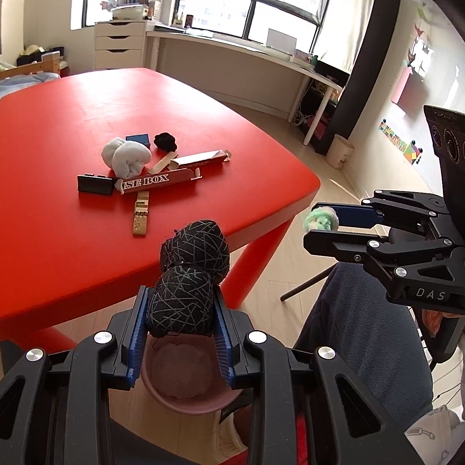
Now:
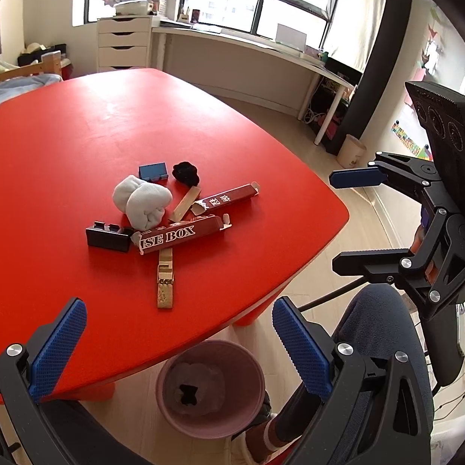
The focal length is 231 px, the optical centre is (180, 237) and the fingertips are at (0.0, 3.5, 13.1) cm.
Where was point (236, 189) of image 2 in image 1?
[208, 153]
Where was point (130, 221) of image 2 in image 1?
[115, 173]
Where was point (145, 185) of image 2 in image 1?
[128, 142]
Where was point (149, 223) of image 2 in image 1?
[130, 173]
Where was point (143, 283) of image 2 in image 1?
[123, 217]
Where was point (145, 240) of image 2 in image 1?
[125, 183]
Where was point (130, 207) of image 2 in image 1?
[115, 160]
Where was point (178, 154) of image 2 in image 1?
[160, 130]
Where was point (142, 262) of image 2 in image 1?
[123, 202]
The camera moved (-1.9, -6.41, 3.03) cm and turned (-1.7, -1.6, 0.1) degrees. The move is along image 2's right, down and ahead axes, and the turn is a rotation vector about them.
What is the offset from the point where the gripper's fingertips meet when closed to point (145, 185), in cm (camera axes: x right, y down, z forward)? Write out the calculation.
Match in image 1: (128, 142)
Lens distortion: too large to triangulate
Depth ~ 20.1 cm
Right of the camera = (x - centre x) * depth / focal length = (145 - 180) * 20.1 / 231 = -3.0 cm
Down from the camera = (y - centre y) * depth / focal length = (185 - 237) * 20.1 / 231 = -4.5 cm
Offset = (right, down, depth) - fingertips = (-3.0, -4.5, 20.1) - (0.0, 3.5, 13.1) = (-3.0, -8.0, 7.0) cm
Is that point where the fingertips would close? no
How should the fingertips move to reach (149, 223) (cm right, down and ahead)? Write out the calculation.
Match in image 1: (130, 173)
Lens distortion: small
Corrected for the turn = (130, 173) rotated by (1.7, 1.6, -0.1) degrees = (136, 166)
Disparity in y = 166 - 223 = -57 px
Pixels from centre = 166 - 237 = -71 px
Depth = (focal length * move down - pixels from centre * move ahead) / disparity = (231 * (-6.41) - (-71) * 3.03) / (-57) = (-1480.71 - (-215.13)) / (-57) = -1265.58 / (-57) = 22.2 cm
Right of the camera = (x - centre x) * depth / focal length = (149 - 180) * 22.2 / 231 = -3.0 cm
Down from the camera = (y - centre y) * depth / focal length = (223 - 237) * 22.2 / 231 = -1.3 cm
Offset = (right, down, depth) - fingertips = (-3.0, -1.3, 22.2) - (0.0, 3.5, 13.1) = (-3.0, -4.8, 9.1) cm
Is that point where the fingertips would close? no
